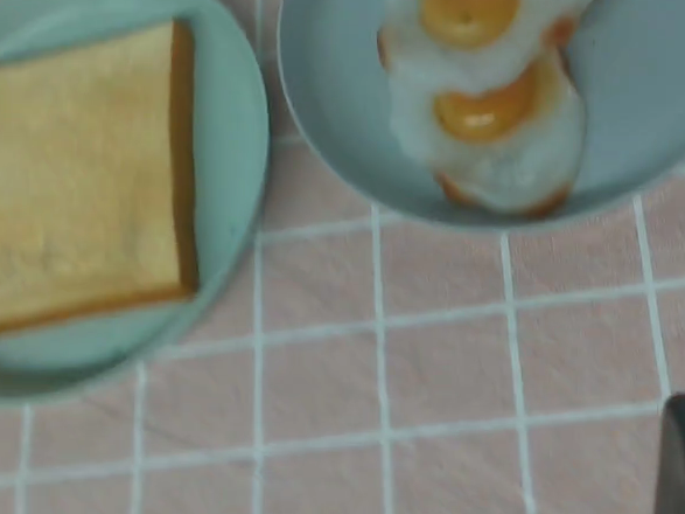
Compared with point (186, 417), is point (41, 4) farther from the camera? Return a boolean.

True

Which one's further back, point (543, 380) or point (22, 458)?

Point (22, 458)

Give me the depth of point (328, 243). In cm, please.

About 39.8 cm

